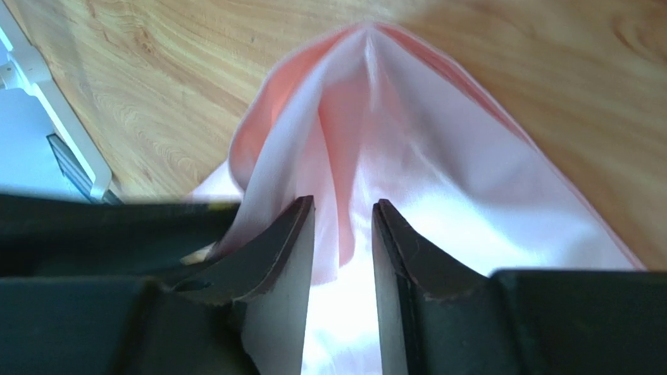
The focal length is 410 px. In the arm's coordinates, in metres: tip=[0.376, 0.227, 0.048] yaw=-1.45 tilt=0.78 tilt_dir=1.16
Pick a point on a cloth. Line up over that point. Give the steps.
Cloth: at (374, 124)
Going straight down, the gripper lands at: (386, 172)
Offset right in the picture ~ -0.006 m
Offset up in the picture ~ 0.021 m
Picture right, in the arm's axes = (cos(yaw), sin(yaw)) = (cos(-1.45), sin(-1.45)) = (0.121, -0.993)
Picture up, in the arm's axes = (-sin(yaw), cos(yaw)) = (0.993, 0.121)
Move = offset right * picture right + offset up * picture up = -0.006 * (0.121, -0.993) + 0.021 * (0.993, 0.121) = (0.020, 0.008) m
Goal = tip + move = (0.376, 0.227) + (0.020, 0.008) = (0.396, 0.235) m
Length of the move = sqrt(0.020**2 + 0.008**2) = 0.022 m
Lined up before moving (within 0.02 m)? 0.022 >= 0.02, so no
